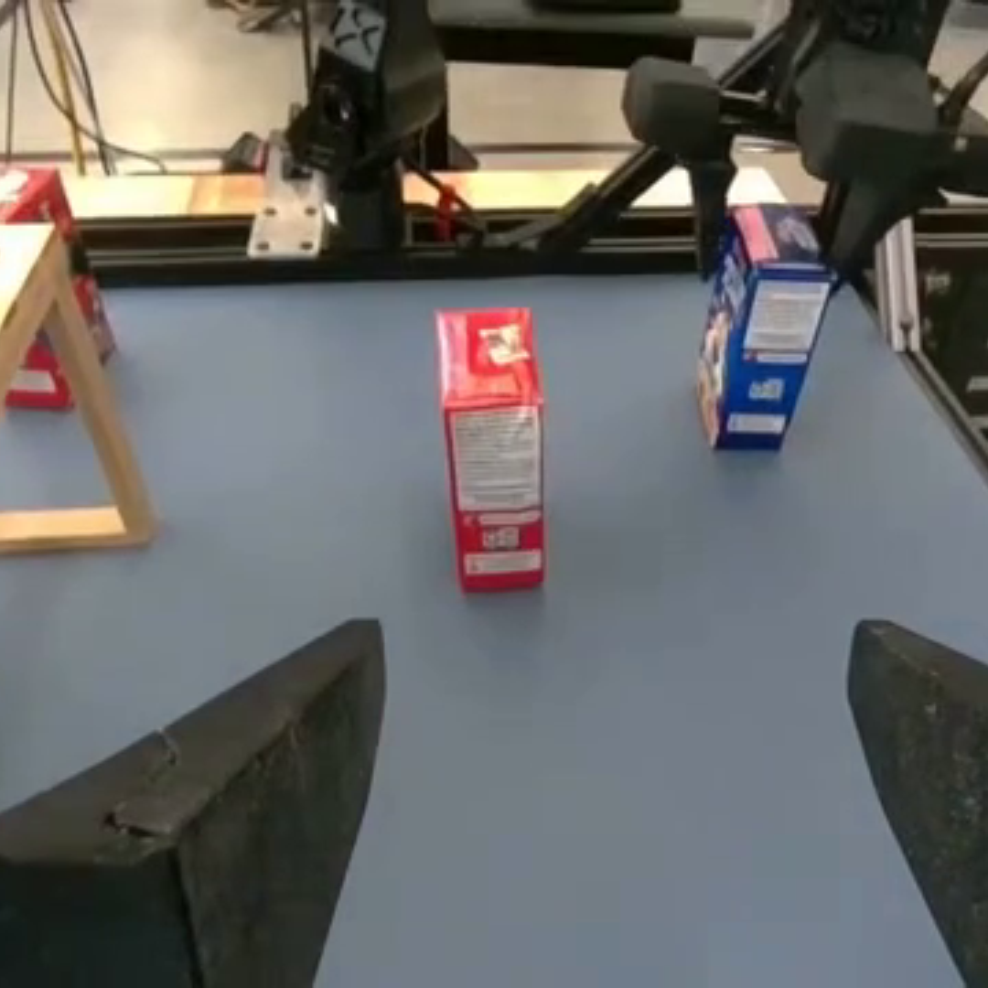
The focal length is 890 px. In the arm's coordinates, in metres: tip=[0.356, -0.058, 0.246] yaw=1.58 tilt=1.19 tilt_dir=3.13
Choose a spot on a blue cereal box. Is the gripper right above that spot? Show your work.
Blue cereal box: at (772, 275)
Spot straight below the gripper: below the image
Gap right in the image ≈ 0.112 m
Gap up in the image ≈ 0.338 m
Image right, in the arm's axes = (cos(yaw), sin(yaw)) = (cos(1.58), sin(1.58)) = (-0.009, 1.000)
Image up, in the arm's axes = (-sin(yaw), cos(yaw)) = (-1.000, -0.009)
Move = gap right × image right + gap up × image up = 0.112 × (-0.009, 1.000) + 0.338 × (-1.000, -0.009) = (-0.339, 0.109) m
New position = tip + move = (0.356, -0.058) + (-0.339, 0.109) = (0.017, 0.051) m
Length of the move = √((-0.339)² + 0.109²) = 0.356 m
Lined up (within 0.02 m)? 0.356 ≥ 0.02, so no
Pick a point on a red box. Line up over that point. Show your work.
Red box: at (492, 393)
Spot straight below the gripper: below the image
Gap right in the image ≈ -0.023 m
Gap up in the image ≈ 0.226 m
Image right, in the arm's axes = (cos(yaw), sin(yaw)) = (cos(1.58), sin(1.58)) = (-0.009, 1.000)
Image up, in the arm's axes = (-sin(yaw), cos(yaw)) = (-1.000, -0.009)
Move = gap right × image right + gap up × image up = -0.023 × (-0.009, 1.000) + 0.226 × (-1.000, -0.009) = (-0.226, -0.025) m
New position = tip + move = (0.356, -0.058) + (-0.226, -0.025) = (0.130, -0.083) m
Length of the move = √((-0.226)² + (-0.025)²) = 0.227 m
Lined up to begin with (within 0.02 m)? 0.227 ≥ 0.02, so no
